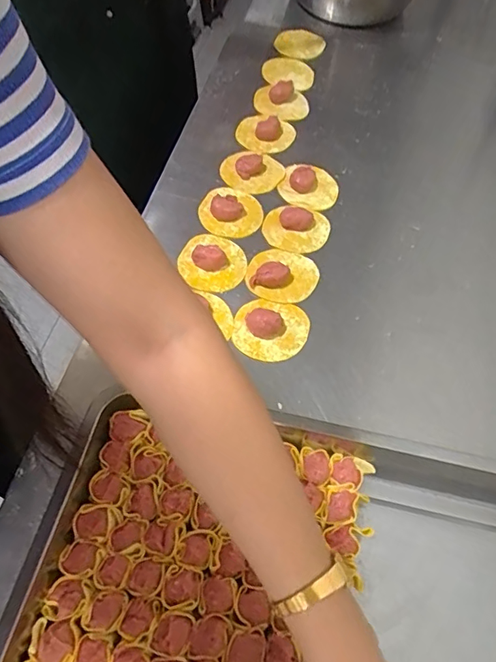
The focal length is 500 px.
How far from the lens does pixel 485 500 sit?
464mm

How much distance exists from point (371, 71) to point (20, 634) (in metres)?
0.967

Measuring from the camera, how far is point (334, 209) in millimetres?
679

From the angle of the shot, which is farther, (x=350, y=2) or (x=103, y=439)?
(x=350, y=2)

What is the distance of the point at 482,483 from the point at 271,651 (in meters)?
0.232

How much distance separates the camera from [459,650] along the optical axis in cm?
41.2

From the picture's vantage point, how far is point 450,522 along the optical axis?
0.465 m

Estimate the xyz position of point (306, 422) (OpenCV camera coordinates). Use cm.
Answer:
(5.3, 8.3, 45.6)

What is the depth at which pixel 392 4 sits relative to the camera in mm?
903

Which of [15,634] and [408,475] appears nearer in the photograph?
[15,634]

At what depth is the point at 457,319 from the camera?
0.596m

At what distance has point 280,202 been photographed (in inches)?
26.37

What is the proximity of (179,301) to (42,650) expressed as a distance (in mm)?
290

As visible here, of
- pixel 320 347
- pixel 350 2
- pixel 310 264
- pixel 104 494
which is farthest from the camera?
pixel 350 2

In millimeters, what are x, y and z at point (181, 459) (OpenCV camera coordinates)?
(-41, 78, 302)

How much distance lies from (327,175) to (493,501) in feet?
1.510

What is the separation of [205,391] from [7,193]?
0.457ft

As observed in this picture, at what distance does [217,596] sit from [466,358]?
1.208ft

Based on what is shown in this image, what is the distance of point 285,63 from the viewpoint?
846 millimetres

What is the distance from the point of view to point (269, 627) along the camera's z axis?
0.391m

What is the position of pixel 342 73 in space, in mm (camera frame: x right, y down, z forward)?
(178, -487, 941)

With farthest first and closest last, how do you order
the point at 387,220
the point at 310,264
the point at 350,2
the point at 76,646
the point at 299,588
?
the point at 350,2 → the point at 387,220 → the point at 310,264 → the point at 76,646 → the point at 299,588

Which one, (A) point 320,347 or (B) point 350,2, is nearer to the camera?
(A) point 320,347
